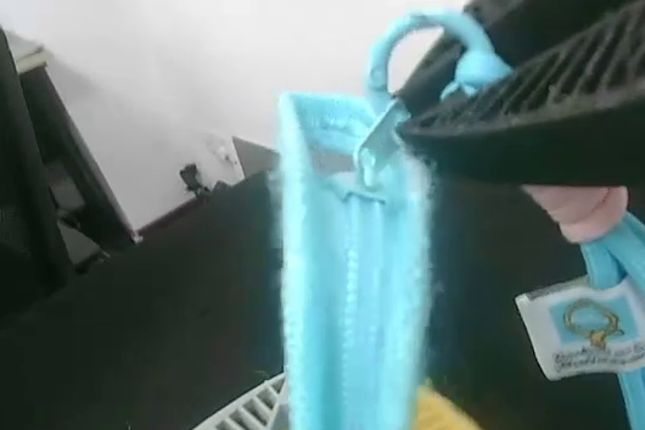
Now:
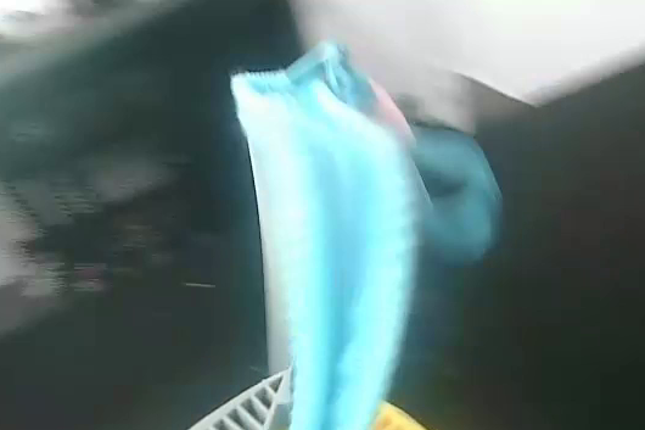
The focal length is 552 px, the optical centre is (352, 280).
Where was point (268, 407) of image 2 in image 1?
on the gripper
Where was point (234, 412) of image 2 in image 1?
on the gripper
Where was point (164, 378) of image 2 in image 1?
out of view
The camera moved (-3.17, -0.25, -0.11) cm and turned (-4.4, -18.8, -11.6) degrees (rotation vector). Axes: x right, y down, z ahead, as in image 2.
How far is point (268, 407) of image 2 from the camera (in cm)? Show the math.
Same point in image 1: it moves with the camera, so can't triangulate
Depth by eye ~ 11.3 cm
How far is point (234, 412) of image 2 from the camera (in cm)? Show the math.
Same point in image 1: it moves with the camera, so can't triangulate
Depth by eye ~ 10.7 cm
